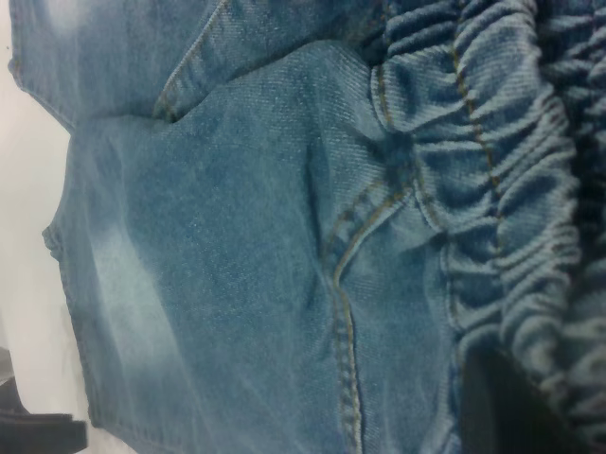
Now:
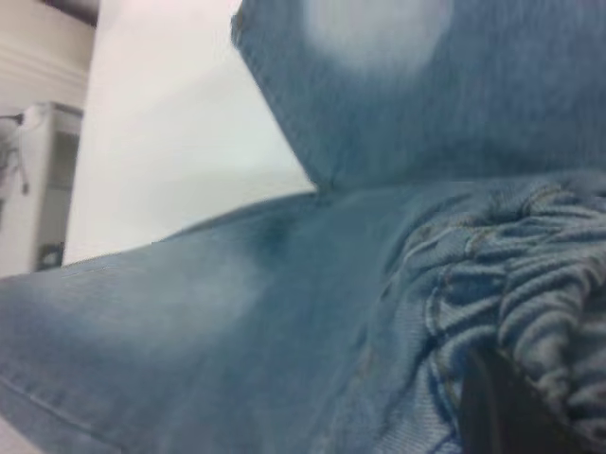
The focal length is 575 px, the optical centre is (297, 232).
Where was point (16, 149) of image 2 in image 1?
out of view
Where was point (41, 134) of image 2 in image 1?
out of view
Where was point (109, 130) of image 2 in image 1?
out of view
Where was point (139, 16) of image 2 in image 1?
out of view
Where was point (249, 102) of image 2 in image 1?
[61, 146]
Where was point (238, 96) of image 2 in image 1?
[52, 140]
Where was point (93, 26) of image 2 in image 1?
out of view
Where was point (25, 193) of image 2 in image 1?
out of view
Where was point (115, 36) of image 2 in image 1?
out of view
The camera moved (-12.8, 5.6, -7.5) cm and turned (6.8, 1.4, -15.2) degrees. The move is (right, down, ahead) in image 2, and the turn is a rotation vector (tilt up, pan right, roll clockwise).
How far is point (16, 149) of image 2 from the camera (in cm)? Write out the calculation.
Same point in image 1: out of view, so can't triangulate
Depth by eye ≈ 208.4 cm
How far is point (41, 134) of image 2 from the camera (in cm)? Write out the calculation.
Same point in image 1: out of view, so can't triangulate
Depth by eye ≈ 183.3 cm
